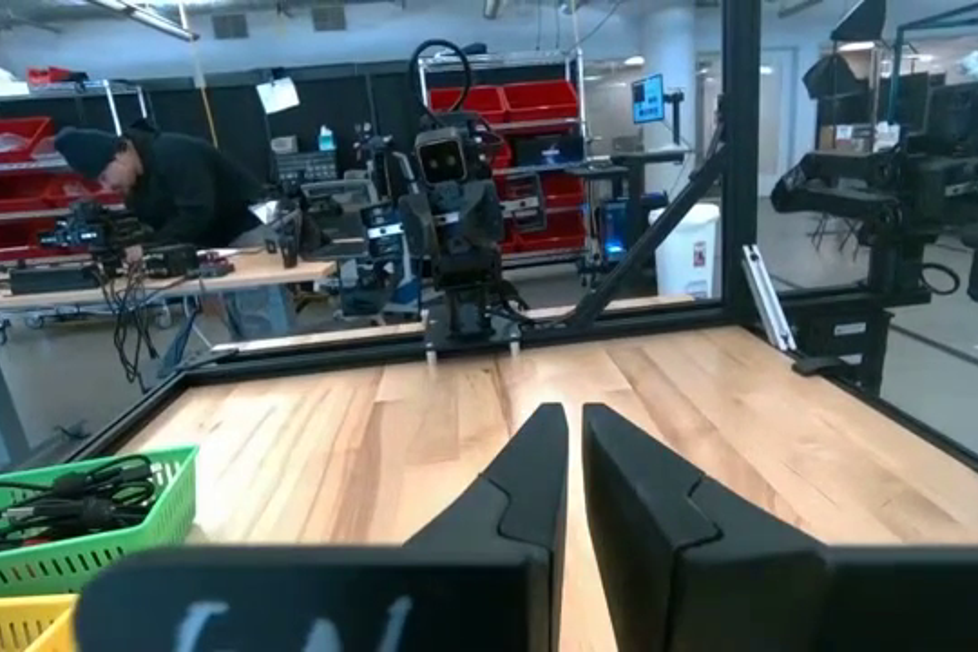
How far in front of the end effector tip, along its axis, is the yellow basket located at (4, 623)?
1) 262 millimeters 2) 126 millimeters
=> 2
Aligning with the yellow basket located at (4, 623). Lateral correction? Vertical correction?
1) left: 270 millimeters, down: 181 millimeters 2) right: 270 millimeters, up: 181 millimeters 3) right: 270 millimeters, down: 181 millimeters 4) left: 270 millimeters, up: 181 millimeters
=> 1
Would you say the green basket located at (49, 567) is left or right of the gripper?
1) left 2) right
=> 1
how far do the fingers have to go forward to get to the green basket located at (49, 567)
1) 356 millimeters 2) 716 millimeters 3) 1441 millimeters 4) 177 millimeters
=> 4
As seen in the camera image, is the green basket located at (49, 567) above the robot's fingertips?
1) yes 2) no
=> 2
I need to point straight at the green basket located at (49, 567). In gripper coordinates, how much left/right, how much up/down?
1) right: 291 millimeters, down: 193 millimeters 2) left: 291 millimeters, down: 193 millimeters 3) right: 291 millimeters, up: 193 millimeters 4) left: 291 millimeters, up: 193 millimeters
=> 2
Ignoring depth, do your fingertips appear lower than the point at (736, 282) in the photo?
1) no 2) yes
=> 2
